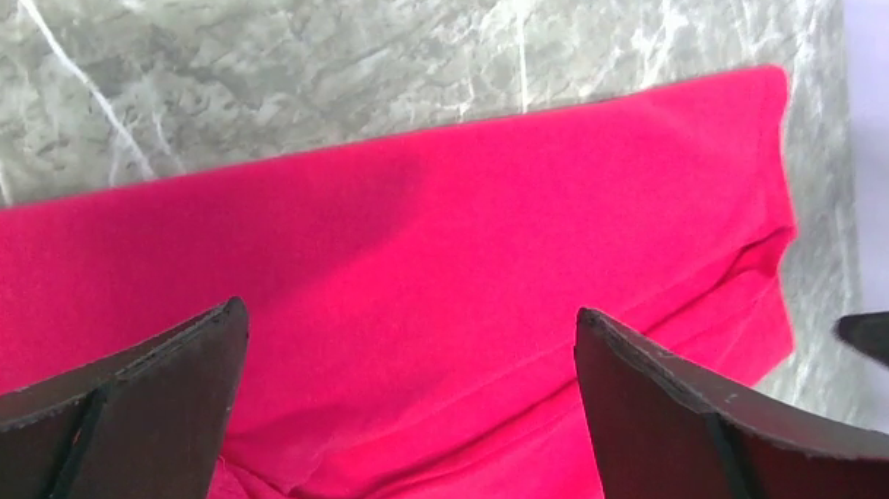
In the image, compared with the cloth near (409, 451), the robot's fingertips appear higher.
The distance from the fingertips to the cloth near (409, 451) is 10.4 cm.
